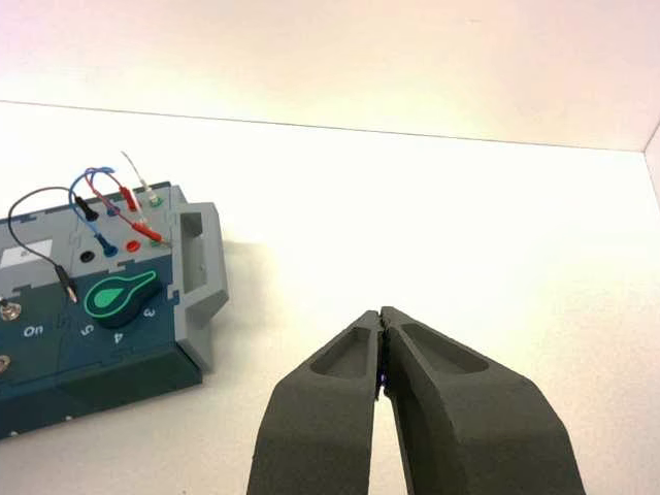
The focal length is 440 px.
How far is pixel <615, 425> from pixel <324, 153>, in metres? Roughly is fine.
0.49m
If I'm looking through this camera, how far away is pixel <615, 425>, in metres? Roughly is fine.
0.40m
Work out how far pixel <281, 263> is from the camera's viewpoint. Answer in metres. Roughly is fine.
0.54m
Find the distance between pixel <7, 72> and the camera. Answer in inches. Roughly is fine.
29in
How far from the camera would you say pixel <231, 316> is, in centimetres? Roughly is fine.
50cm
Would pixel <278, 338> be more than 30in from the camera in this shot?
No
